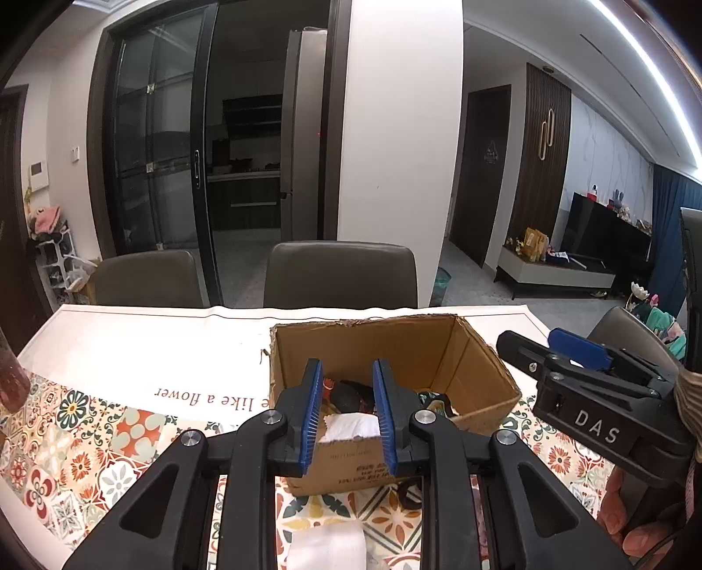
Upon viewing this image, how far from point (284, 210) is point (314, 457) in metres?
1.54

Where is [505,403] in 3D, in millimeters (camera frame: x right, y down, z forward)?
(145, 97, 204)

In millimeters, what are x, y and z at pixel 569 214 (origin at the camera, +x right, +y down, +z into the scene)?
(2364, -901, 2057)

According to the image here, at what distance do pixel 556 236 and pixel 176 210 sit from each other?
344.6 centimetres

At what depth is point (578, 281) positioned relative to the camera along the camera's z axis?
211.5 centimetres

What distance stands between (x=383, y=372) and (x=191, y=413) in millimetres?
365

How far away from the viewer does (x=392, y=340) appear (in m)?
0.33

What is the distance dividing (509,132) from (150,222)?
10.318 ft

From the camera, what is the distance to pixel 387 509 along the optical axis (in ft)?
0.80

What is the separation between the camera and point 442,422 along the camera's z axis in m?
0.07

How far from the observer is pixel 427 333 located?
334 mm

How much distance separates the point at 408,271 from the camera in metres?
0.66

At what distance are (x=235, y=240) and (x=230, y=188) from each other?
2.222 feet

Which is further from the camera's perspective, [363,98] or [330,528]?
[363,98]

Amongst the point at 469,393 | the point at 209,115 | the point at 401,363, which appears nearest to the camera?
the point at 469,393

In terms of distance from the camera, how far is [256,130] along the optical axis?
278.4 cm

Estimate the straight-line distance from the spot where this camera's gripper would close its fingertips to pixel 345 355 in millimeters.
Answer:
200

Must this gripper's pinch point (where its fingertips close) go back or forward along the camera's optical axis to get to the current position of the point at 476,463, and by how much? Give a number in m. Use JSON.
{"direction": "back", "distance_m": 0.067}

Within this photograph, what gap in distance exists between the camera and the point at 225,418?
336mm

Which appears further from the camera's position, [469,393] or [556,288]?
[556,288]

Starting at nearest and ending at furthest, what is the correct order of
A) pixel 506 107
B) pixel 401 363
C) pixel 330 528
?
pixel 330 528
pixel 401 363
pixel 506 107

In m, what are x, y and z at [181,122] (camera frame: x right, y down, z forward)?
(-0.897, -0.953, 1.017)

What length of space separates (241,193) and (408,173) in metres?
2.42

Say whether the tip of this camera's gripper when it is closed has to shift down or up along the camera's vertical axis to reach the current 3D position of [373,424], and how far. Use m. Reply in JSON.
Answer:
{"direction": "down", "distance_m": 0.099}

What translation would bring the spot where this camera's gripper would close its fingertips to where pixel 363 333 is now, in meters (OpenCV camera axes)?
(0.019, 0.006, 0.183)

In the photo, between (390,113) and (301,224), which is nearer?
(390,113)

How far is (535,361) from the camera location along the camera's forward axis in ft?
0.38
